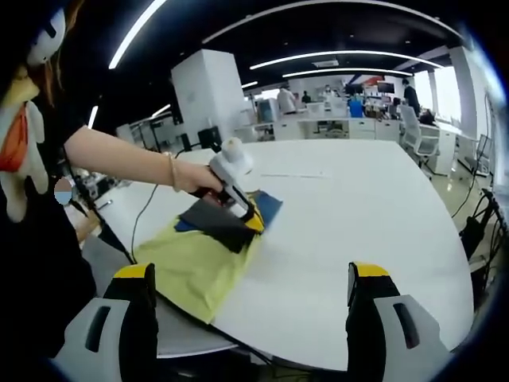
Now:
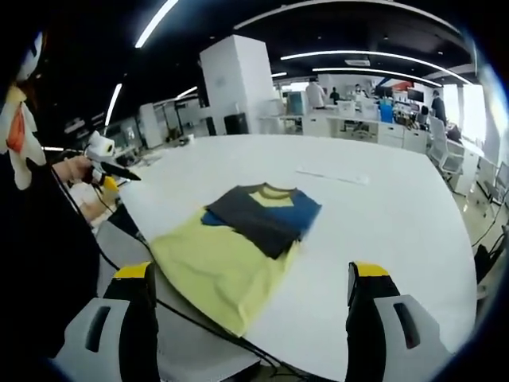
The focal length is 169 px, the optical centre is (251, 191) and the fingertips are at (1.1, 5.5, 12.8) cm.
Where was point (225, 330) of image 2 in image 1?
[195, 318]
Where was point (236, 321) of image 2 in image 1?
[204, 310]
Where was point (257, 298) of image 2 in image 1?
[222, 289]
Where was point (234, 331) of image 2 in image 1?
[202, 319]
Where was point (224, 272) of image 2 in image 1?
[195, 270]
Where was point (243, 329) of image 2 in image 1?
[210, 316]
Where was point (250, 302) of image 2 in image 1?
[217, 293]
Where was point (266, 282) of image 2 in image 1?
[230, 274]
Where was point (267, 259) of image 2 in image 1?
[231, 254]
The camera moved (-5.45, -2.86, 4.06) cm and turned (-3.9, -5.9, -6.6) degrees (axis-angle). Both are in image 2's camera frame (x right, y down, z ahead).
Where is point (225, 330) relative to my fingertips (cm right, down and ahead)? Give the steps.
Same point in image 1: (195, 318)
Lens distortion: too large to triangulate
Depth by eye: about 20.9 cm
Right of the camera: about -4.3 cm
Down from the camera: about 23.4 cm
Offset = (right, down, depth) - fingertips = (-4.3, 23.4, 20.9) - (1.1, 5.5, 12.8) = (-5.4, 17.9, 8.1) cm
Between the fingers? no
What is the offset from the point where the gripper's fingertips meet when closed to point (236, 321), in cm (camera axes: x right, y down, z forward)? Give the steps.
Same point in image 1: (204, 310)
Lens distortion: too large to triangulate
Depth by eye: about 21.4 cm
Right of the camera: about -2.4 cm
Down from the camera: about 21.3 cm
Offset = (right, down, depth) - fingertips = (-2.4, 21.3, 21.4) - (1.1, 5.5, 12.8) = (-3.5, 15.8, 8.6) cm
Between the fingers? no
